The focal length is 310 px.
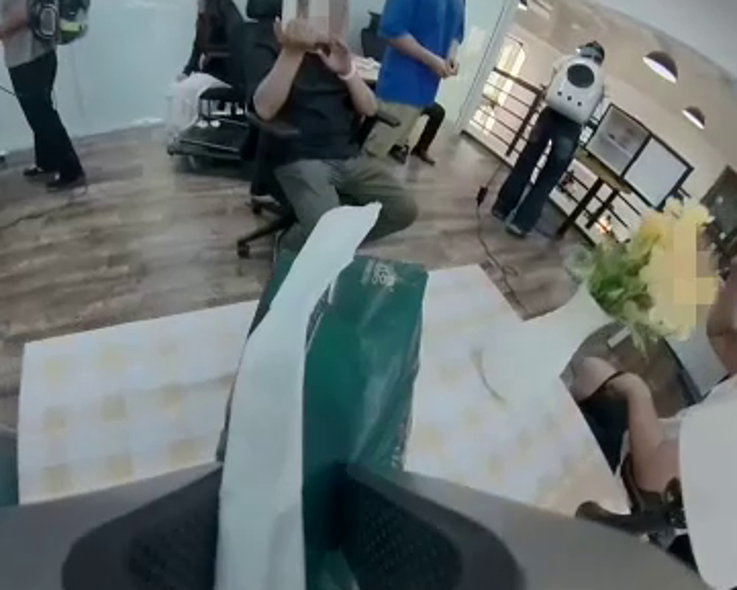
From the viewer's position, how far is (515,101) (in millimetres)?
3509

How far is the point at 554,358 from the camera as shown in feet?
1.28

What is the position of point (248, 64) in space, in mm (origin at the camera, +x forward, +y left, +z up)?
(928, 396, 854)

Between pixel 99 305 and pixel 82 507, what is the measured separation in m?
1.49

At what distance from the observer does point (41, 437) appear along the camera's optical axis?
0.20 m

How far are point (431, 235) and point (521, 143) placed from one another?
102.85 inches

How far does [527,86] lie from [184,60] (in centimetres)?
372.8

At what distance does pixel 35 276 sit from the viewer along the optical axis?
0.98 m

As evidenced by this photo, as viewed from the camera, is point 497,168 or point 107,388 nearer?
point 107,388

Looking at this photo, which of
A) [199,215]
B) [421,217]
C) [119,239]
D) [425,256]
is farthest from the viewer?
[421,217]

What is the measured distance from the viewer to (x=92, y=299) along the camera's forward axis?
104.4 centimetres

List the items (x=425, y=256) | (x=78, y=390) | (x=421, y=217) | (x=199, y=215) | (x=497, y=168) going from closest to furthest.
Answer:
(x=78, y=390)
(x=199, y=215)
(x=425, y=256)
(x=421, y=217)
(x=497, y=168)

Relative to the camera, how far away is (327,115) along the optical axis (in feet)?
3.67

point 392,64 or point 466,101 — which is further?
point 466,101

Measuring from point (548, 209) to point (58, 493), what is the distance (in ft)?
13.15

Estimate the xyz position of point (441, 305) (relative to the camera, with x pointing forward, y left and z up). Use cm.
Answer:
(54.5, -12.9, -1.7)

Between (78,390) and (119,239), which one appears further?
(119,239)

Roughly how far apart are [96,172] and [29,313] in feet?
4.15

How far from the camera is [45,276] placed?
1002 mm

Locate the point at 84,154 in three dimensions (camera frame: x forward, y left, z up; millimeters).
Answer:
(1684, 2153, 1186)

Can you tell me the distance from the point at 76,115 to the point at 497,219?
12.405ft

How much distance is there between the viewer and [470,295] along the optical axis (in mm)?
590

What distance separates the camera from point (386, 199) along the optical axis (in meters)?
1.27
